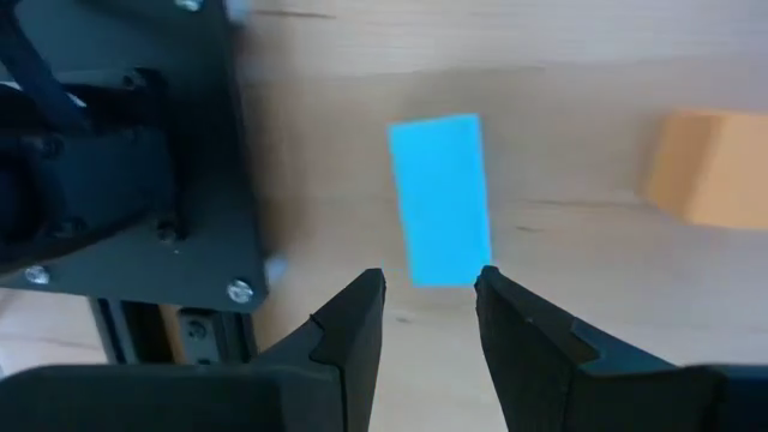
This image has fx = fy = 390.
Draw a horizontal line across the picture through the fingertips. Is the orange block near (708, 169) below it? No
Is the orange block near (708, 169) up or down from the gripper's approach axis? Up
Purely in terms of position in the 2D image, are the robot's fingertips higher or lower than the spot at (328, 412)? Higher
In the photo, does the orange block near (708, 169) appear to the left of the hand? No
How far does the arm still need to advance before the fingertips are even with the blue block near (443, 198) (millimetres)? Around 33 mm
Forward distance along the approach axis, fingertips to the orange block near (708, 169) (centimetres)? Around 1.2 cm
